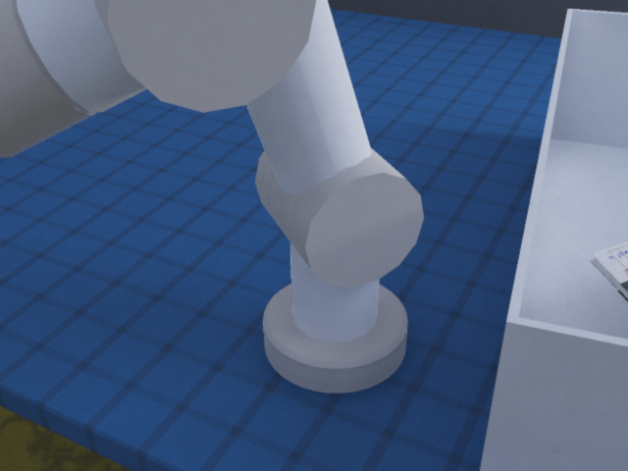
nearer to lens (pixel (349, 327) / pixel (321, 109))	Pixel (321, 109).
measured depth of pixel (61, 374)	0.595 m.
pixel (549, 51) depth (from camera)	1.226 m.
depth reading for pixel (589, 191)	0.828 m.
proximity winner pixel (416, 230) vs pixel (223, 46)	Pixel (223, 46).
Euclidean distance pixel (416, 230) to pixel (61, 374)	0.321 m.
